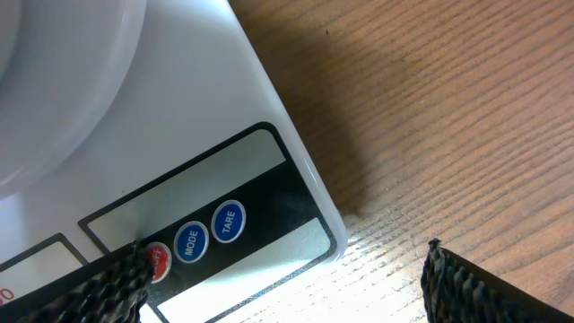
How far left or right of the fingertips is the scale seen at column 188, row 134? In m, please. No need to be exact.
Left: 0.03 m.
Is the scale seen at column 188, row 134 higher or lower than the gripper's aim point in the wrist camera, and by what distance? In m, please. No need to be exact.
Up: 0.04 m.
